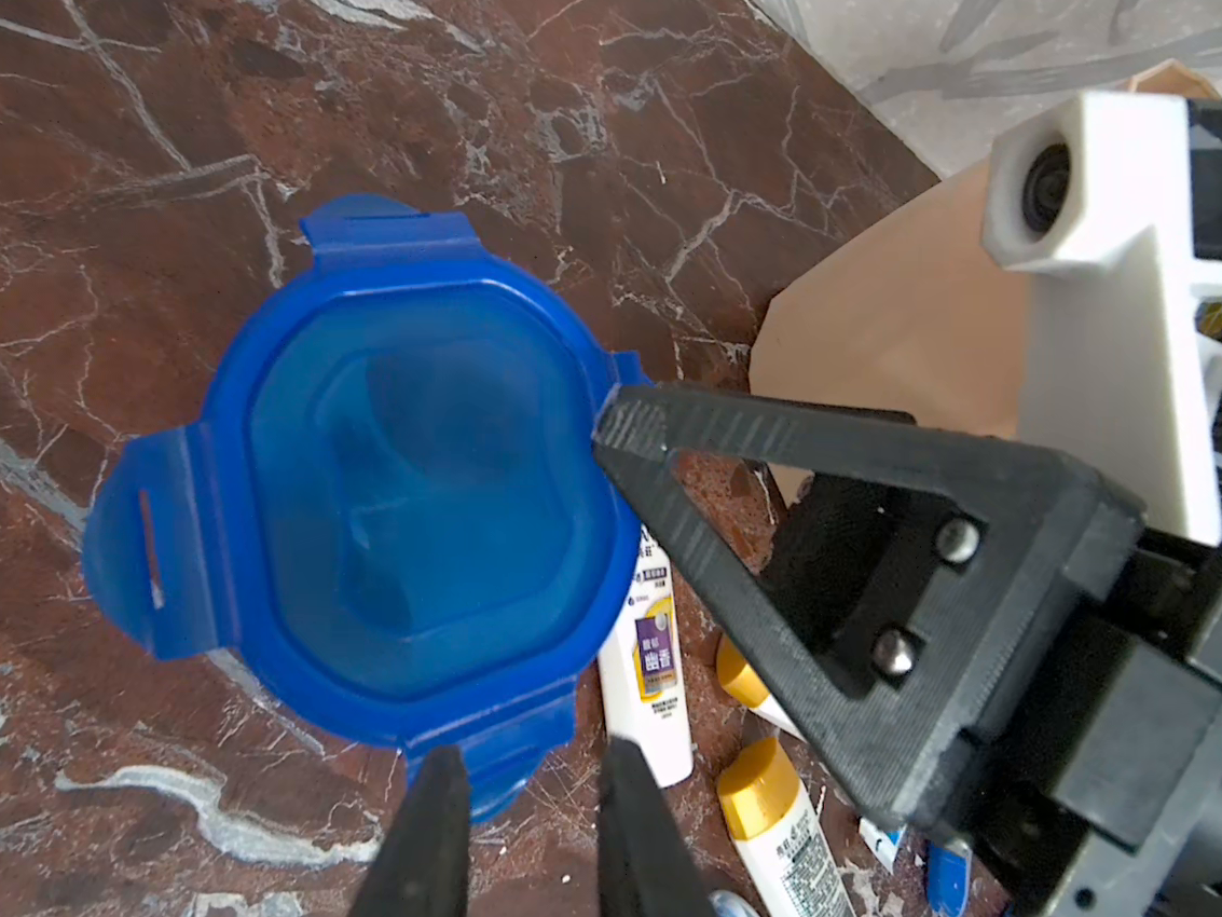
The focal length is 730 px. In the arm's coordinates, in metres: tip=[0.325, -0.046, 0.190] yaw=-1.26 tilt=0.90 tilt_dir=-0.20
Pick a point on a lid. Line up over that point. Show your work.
Lid: at (756, 789)
Where the gripper would land: (420, 738)
Offset right in the picture ≈ 0.207 m
Offset up in the picture ≈ -0.052 m
Picture right, in the arm's axes = (cos(yaw), sin(yaw)) = (cos(-1.26), sin(-1.26)) = (0.306, -0.952)
Picture up, in the arm's axes = (-sin(yaw), cos(yaw)) = (0.952, 0.306)
Move = offset right · picture right + offset up · picture up = 0.207 · (0.306, -0.952) + (-0.052) · (0.952, 0.306) = (0.014, -0.213) m
Goal = tip + move = (0.325, -0.046) + (0.014, -0.213) = (0.339, -0.259) m
Length of the move = √(0.014² + (-0.213)²) = 0.213 m
Lined up to begin with (within 0.02 m)? 0.213 ≥ 0.02, so no
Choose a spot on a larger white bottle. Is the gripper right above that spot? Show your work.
Larger white bottle: at (641, 649)
Where the gripper would land: (420, 738)
Offset right in the picture ≈ 0.142 m
Offset up in the picture ≈ 0.004 m
Picture right, in the arm's axes = (cos(yaw), sin(yaw)) = (cos(-1.26), sin(-1.26)) = (0.306, -0.952)
Picture up, in the arm's axes = (-sin(yaw), cos(yaw)) = (0.952, 0.306)
Move = offset right · picture right + offset up · picture up = 0.142 · (0.306, -0.952) + 0.004 · (0.952, 0.306) = (0.047, -0.134) m
Goal = tip + move = (0.325, -0.046) + (0.047, -0.134) = (0.372, -0.180) m
Length of the move = √(0.047² + (-0.134)²) = 0.142 m
Lined up (within 0.02 m)? 0.142 ≥ 0.02, so no
